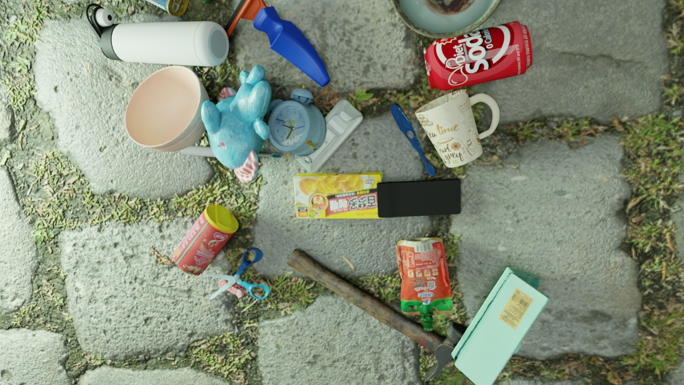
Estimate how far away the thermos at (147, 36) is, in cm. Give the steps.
Opposite edges: (90, 25), (229, 47)
Real size across the view: about 22.9 cm
Apparent size = sqrt((229 - 90)^2 + (47 - 25)^2) = 141 px
Focal length: about 490 px
Distance = focal length * real size / apparent size = 490 * 22.9 / 141 = 79.6 cm
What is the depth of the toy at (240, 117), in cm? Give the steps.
Opposite edges: (256, 65), (249, 182)
Real size across the view: about 18.4 cm
Apparent size = sqrt((256 - 249)^2 + (182 - 65)^2) = 117 px
Distance = focal length * real size / apparent size = 490 * 18.4 / 117 = 77.1 cm
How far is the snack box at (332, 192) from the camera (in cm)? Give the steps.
Opposite edges: (294, 195), (377, 195)
Real size across the view: about 13.9 cm
Apparent size = 377 - 294 = 83 px
Distance = focal length * real size / apparent size = 490 * 13.9 / 83 = 82.1 cm
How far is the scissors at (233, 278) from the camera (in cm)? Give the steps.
Opposite edges: (211, 295), (268, 295)
Real size across the view: about 10.5 cm
Apparent size = 268 - 211 = 57 px
Distance = focal length * real size / apparent size = 490 * 10.5 / 57 = 90.3 cm
